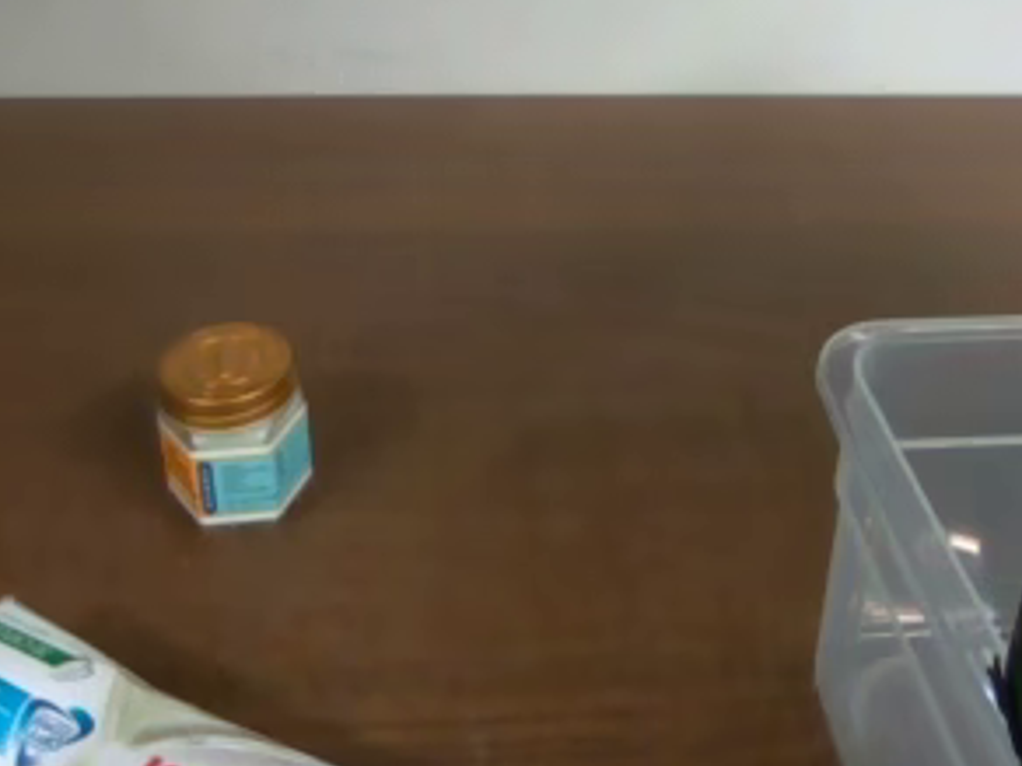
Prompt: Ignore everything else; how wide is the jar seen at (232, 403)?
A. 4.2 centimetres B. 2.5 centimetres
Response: A

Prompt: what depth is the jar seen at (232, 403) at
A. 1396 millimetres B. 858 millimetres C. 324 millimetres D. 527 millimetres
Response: C

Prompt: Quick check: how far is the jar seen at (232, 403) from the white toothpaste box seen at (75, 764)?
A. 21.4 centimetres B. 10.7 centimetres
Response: B

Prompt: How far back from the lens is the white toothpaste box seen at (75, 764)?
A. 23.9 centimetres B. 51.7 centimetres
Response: A

